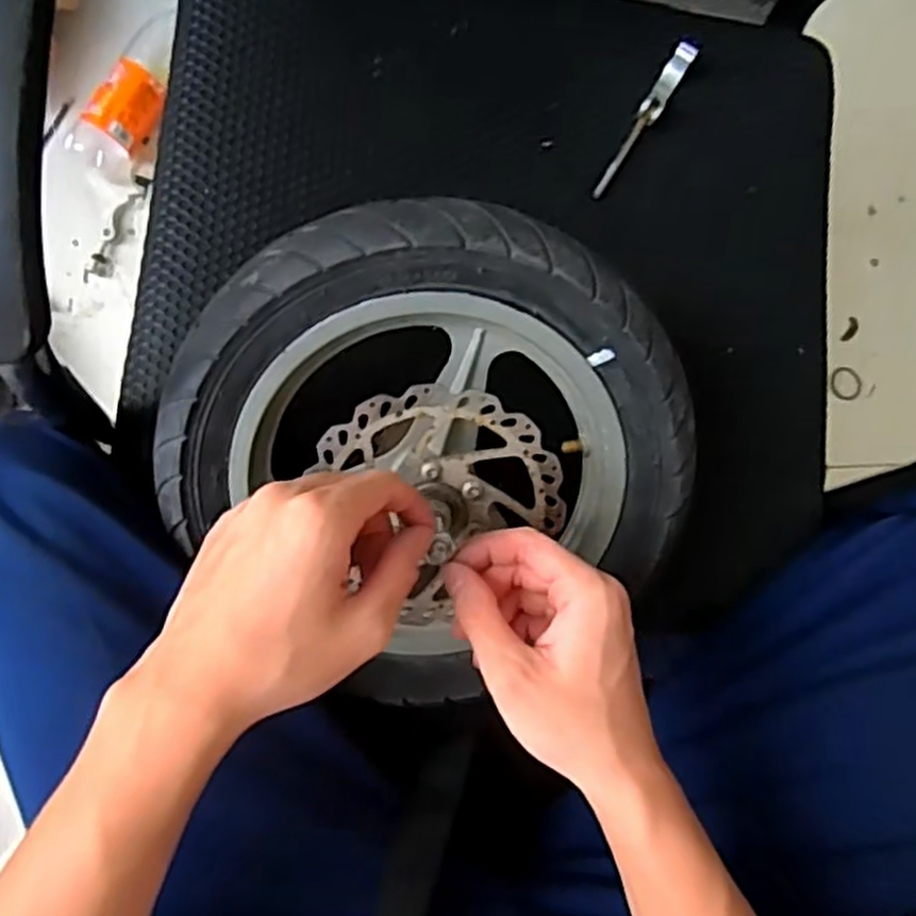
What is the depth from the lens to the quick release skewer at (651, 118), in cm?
54.6
